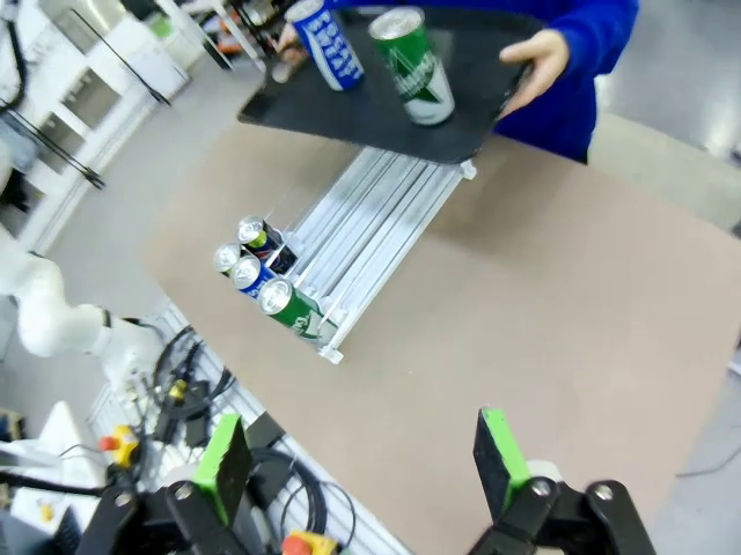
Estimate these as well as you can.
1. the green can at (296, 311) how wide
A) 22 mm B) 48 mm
B
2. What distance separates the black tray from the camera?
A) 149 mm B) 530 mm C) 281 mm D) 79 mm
B
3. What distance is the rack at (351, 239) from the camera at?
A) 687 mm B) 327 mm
A
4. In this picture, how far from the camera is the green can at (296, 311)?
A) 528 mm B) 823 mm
A
